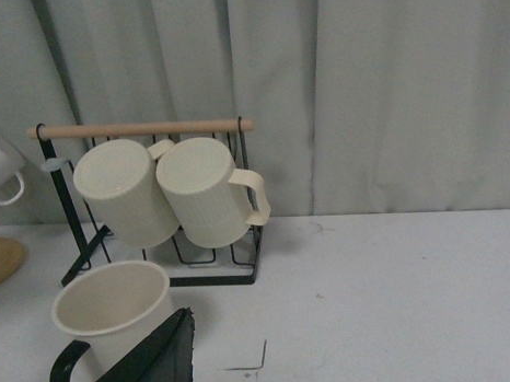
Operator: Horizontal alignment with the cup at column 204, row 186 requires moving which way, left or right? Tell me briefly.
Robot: For the cup at column 204, row 186, it's left.
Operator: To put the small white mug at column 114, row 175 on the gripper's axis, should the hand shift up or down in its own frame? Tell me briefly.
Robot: Move the gripper down.
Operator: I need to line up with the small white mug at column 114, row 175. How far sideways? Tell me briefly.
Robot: 20.3 cm left, roughly.
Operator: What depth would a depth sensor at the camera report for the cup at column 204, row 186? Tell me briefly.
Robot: I'd say 40.8 cm.
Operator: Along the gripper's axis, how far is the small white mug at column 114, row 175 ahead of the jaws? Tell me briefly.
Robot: 30.0 cm along the approach axis.
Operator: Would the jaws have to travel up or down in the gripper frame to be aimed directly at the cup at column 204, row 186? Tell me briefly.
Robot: You'd move down.
